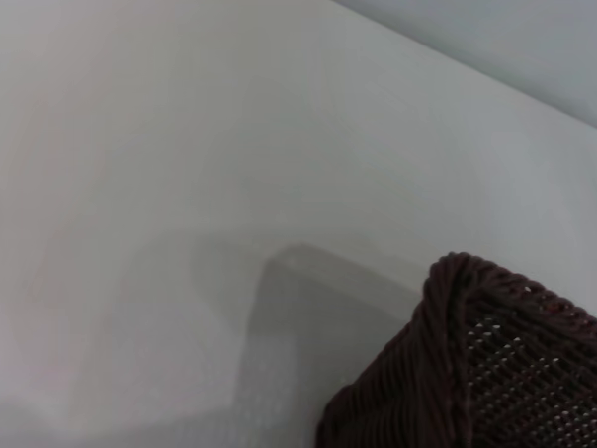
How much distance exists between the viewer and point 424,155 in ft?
1.464

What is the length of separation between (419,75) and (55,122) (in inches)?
11.87

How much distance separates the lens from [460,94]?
1.694 ft

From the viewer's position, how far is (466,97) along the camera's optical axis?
519 millimetres

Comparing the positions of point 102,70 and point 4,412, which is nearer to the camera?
point 4,412

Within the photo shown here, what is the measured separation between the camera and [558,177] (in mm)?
541

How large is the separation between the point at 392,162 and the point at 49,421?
0.275 m

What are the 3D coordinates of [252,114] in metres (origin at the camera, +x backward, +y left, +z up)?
(-0.374, 0.029, 0.068)

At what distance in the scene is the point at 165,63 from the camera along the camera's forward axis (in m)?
0.357

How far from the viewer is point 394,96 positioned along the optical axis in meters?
0.463

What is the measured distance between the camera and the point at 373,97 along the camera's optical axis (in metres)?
0.447

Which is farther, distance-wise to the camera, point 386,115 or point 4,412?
point 386,115

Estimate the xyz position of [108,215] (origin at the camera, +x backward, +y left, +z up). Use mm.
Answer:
(-289, 91, 4)

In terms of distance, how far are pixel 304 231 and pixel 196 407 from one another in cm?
12.1

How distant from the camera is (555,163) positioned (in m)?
0.552

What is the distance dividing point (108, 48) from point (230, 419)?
0.212m

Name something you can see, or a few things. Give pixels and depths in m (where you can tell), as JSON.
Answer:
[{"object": "table", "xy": [183, 184], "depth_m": 0.321}, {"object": "basket", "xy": [499, 382]}]

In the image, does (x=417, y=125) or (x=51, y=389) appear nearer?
(x=51, y=389)
